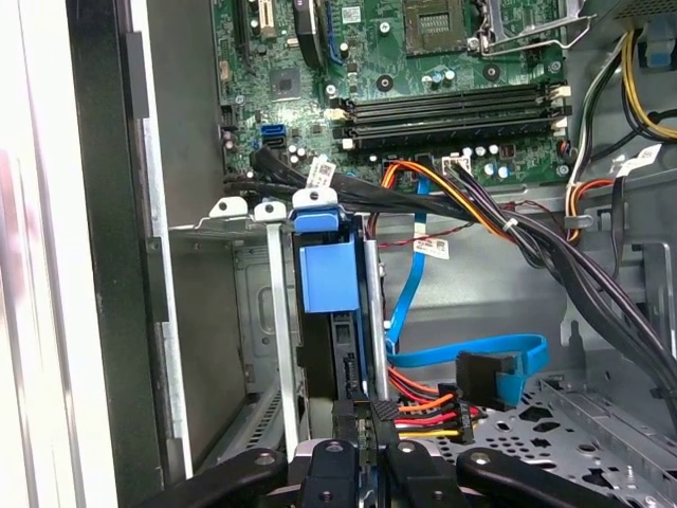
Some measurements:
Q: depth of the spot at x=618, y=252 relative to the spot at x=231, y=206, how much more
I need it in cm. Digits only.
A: 6.3
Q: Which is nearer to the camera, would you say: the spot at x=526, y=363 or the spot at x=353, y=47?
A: spot at x=526, y=363
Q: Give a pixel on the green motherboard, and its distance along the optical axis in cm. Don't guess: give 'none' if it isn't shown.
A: x=444, y=62, 29.6 cm
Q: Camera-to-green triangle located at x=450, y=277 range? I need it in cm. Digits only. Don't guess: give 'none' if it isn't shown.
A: none
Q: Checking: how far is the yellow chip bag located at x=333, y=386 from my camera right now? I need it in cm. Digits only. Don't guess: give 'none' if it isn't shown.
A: none
